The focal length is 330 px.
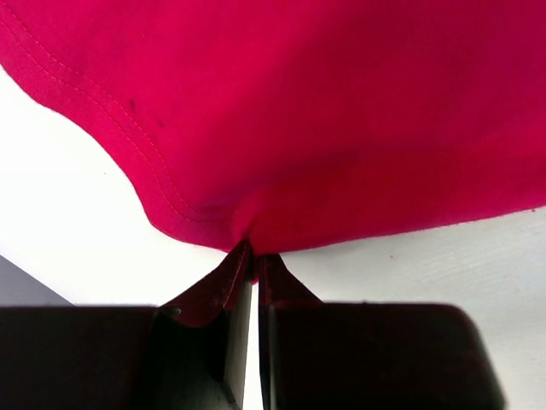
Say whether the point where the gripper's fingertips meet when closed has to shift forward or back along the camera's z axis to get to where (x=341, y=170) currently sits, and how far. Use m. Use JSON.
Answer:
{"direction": "back", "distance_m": 0.025}

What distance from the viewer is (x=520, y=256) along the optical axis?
116 mm

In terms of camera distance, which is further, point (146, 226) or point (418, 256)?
point (146, 226)

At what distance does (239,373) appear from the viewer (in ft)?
0.333

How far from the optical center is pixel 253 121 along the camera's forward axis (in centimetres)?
12.1

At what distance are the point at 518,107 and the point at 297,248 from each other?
0.293 ft

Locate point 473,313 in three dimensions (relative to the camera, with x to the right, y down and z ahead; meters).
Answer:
(0.087, 0.044, 0.140)

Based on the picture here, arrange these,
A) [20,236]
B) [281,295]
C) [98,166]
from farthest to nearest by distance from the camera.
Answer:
[20,236]
[98,166]
[281,295]

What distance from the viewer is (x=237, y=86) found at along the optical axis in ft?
0.384

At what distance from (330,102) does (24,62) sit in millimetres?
117

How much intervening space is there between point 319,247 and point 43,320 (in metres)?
0.116

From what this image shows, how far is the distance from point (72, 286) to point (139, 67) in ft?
0.561

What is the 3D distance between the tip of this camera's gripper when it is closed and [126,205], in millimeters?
65

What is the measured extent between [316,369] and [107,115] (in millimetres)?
136

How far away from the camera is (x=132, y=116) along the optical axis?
0.133 metres

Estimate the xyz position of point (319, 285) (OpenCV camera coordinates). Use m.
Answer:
(0.023, 0.035, 0.156)

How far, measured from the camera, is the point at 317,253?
143mm

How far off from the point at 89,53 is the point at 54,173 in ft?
0.204

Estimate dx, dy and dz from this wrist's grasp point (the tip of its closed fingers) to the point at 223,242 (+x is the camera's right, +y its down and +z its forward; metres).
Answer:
(-0.016, -0.002, 0.005)

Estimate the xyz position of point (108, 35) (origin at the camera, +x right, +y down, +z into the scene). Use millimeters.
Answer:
(-57, -62, 117)

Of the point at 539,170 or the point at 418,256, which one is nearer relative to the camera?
the point at 539,170

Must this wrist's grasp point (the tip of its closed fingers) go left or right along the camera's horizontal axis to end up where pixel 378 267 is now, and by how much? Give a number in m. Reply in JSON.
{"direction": "right", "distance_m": 0.051}

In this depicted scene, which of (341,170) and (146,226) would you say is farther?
(146,226)

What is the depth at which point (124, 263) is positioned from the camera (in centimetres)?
19.0

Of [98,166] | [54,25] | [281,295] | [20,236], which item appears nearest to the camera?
[281,295]

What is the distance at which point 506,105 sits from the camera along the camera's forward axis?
98mm

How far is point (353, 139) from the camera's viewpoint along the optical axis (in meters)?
0.117
